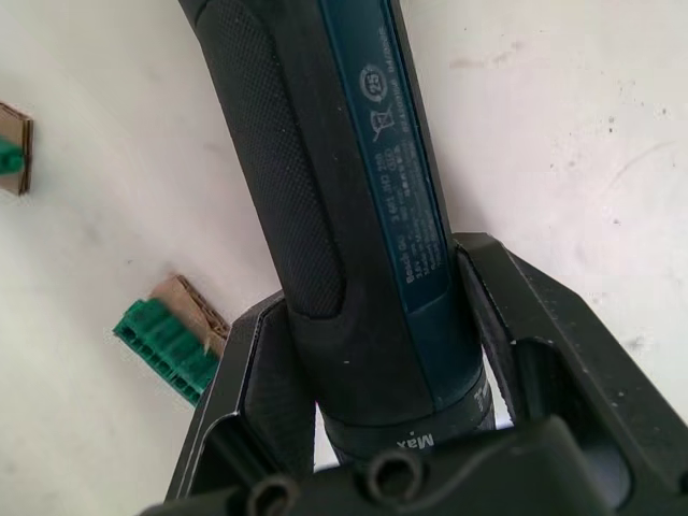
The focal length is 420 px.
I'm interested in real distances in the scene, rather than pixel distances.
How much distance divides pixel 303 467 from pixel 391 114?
0.203ft

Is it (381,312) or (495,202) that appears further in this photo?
(495,202)

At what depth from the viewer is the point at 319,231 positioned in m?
0.070

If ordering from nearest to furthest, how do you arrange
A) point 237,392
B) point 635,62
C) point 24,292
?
point 237,392 → point 635,62 → point 24,292

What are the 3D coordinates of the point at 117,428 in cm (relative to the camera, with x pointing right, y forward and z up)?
(-7.0, 12.7, -5.4)

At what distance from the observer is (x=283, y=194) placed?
0.070 metres

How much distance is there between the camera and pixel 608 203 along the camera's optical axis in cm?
9.9

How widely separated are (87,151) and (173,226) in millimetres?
28

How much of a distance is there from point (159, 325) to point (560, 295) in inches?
3.77

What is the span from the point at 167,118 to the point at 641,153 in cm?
10.9

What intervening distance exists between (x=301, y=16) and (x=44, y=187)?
0.284 feet

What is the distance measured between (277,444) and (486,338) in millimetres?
39

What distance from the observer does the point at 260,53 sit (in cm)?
6.3

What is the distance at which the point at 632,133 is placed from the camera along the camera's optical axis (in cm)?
9.3

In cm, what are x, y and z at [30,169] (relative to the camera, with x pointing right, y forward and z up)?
(-8.2, 10.7, 2.2)

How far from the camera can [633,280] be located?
0.343 ft

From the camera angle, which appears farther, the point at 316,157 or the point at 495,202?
the point at 495,202

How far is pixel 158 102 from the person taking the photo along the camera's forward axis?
9.4cm

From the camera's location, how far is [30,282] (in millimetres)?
116

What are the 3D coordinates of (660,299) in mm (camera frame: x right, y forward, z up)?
(80, 105, -12)

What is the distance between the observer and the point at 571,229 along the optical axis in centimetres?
10.2

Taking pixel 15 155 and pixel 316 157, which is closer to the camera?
pixel 316 157

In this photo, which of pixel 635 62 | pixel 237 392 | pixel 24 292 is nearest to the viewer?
pixel 237 392
